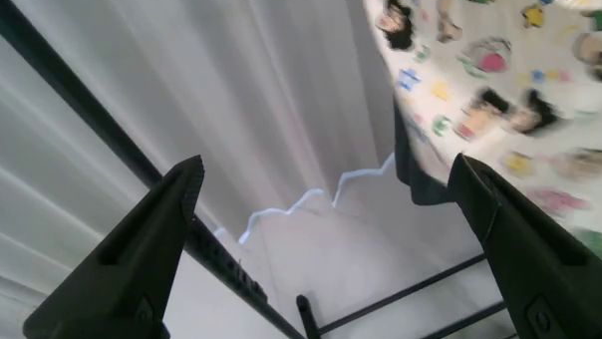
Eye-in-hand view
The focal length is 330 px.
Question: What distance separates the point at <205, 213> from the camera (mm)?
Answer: It's 1228 mm away.

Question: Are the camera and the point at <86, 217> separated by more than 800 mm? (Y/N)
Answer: Y

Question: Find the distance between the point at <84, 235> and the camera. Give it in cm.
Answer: About 111.0 cm from the camera.

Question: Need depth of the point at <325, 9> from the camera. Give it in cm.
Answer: The depth is 88.9 cm.

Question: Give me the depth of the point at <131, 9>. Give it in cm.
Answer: 74.4 cm from the camera.

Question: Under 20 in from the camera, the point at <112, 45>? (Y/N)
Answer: N

